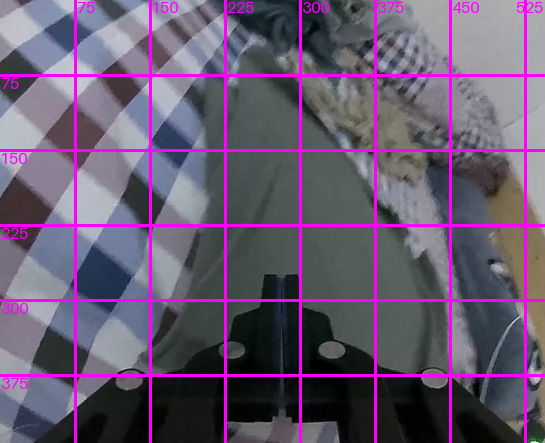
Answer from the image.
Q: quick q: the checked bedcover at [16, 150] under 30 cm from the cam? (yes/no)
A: Yes
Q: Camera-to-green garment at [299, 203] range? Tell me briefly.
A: That's 26.5 cm.
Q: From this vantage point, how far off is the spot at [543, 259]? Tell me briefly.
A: It's roughly 95.3 cm from the lens.
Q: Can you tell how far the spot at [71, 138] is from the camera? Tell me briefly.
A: It's roughly 13.3 cm from the lens.
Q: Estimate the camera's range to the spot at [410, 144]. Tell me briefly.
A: Its depth is about 75.3 cm.
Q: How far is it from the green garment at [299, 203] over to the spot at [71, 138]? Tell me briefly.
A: Around 18.0 cm.
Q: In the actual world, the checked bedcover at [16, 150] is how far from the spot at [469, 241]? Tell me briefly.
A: roughly 114.5 cm
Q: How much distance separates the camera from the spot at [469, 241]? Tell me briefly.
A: Roughly 95.3 cm from the viewpoint.
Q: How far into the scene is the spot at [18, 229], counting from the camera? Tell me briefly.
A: Maybe 11.2 cm.
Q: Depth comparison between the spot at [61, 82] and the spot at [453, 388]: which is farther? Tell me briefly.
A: The spot at [61, 82] is more distant.
